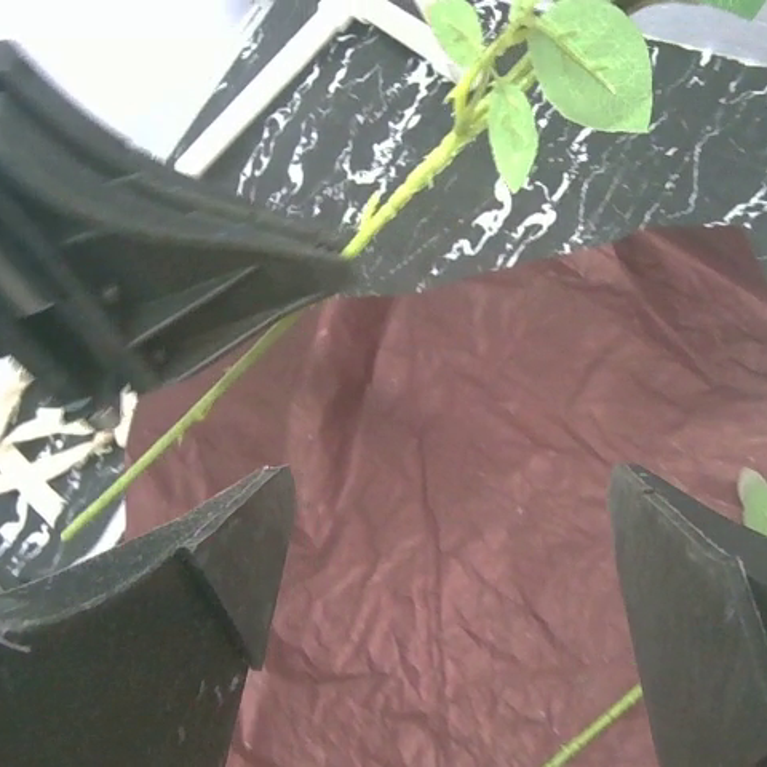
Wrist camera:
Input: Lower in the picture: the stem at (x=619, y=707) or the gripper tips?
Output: the stem at (x=619, y=707)
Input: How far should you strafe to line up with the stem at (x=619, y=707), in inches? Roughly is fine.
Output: 4 to the right
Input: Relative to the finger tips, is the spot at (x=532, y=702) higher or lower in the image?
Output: lower
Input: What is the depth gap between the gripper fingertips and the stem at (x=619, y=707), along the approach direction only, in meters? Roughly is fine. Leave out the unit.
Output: 0.04
